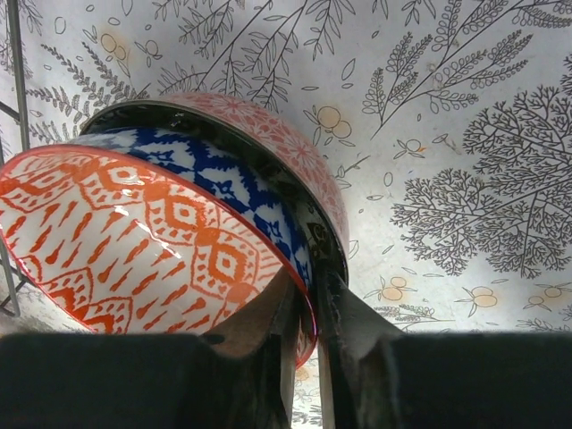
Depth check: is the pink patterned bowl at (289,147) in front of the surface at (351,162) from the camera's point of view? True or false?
true

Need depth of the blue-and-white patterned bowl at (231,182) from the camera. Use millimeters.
109mm

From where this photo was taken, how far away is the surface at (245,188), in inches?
4.4in

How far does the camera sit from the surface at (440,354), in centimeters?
3.3cm

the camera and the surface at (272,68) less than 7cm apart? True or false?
false

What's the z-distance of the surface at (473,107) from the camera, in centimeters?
13.6cm

